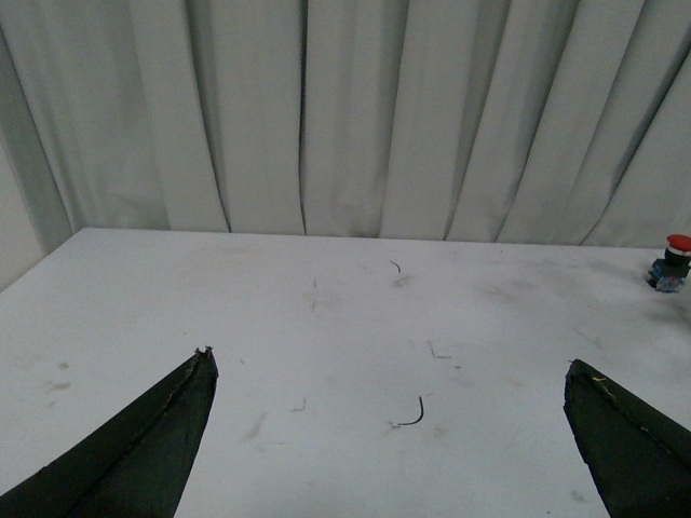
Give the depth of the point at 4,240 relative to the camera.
Approximately 544 mm
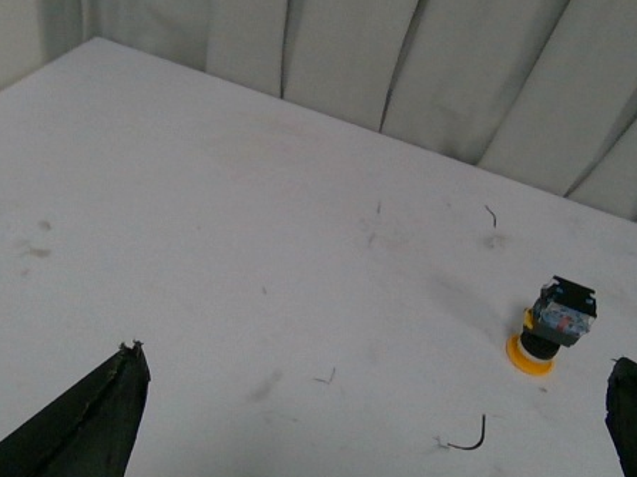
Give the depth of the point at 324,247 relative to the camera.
Approximately 504 mm
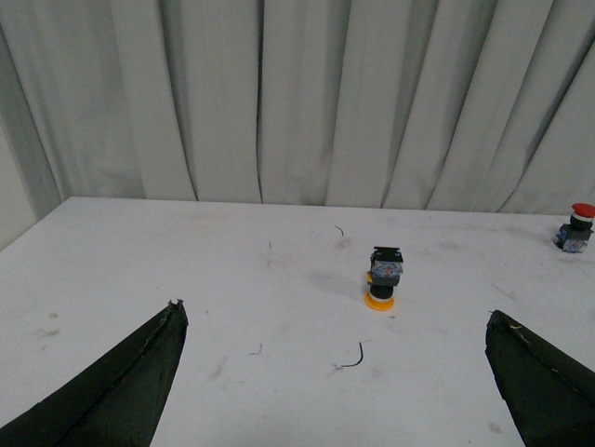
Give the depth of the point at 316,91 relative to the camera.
Approximately 577 mm
